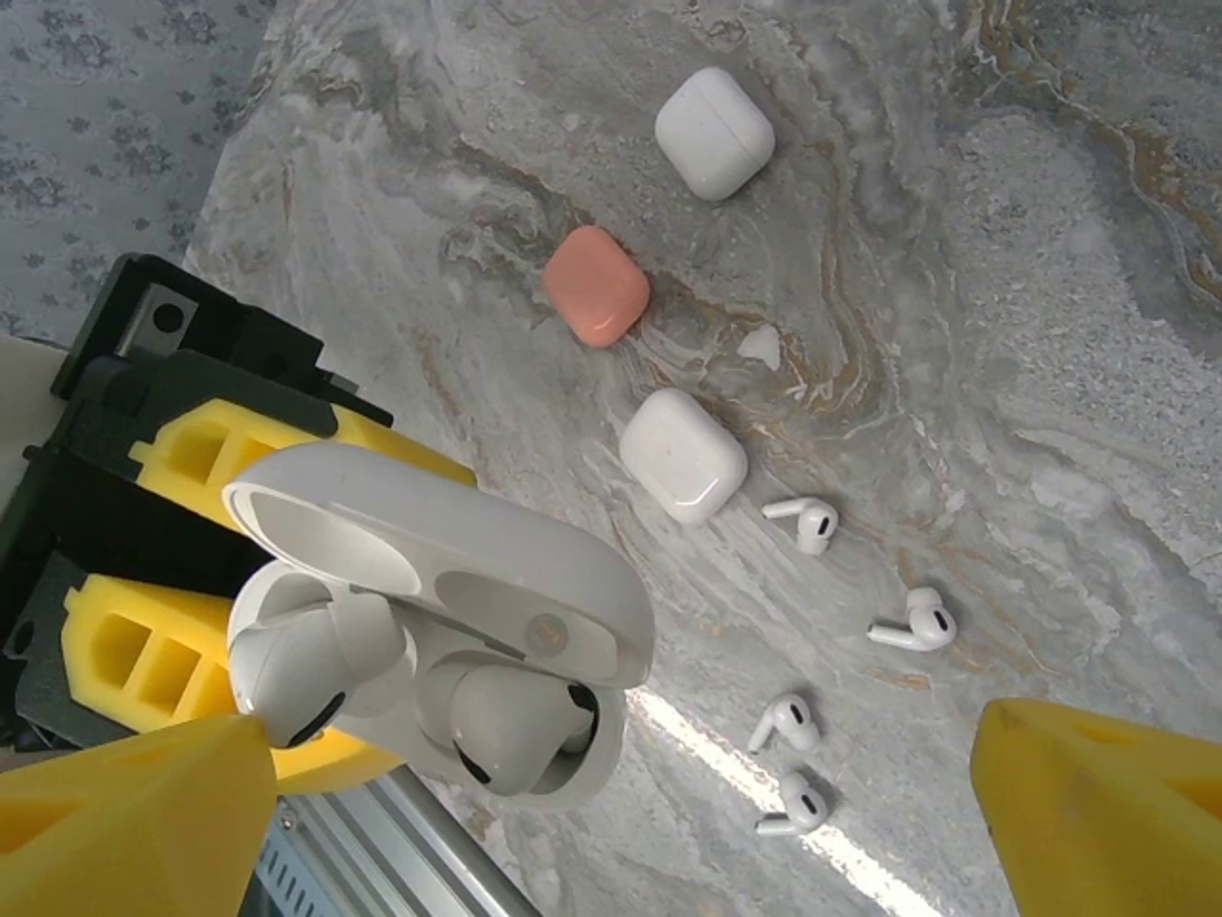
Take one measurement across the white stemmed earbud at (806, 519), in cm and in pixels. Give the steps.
Physical size ≈ 2.3 cm
Edge pixels: (788, 501), (829, 542)
Size in the image = √((829 - 788)² + (542 - 501)²) = 58 px
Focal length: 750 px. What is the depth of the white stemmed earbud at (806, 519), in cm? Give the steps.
Depth = focal length × physical size / size in the image = 750 × 2.3 / 58 = 29.7 cm
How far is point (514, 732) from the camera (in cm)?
10.0
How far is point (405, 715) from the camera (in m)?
0.11
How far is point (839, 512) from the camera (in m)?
0.31
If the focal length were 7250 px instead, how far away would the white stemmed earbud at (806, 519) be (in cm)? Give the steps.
Depth = focal length × physical size / size in the image = 7250 × 2.3 / 58 = 287.5 cm
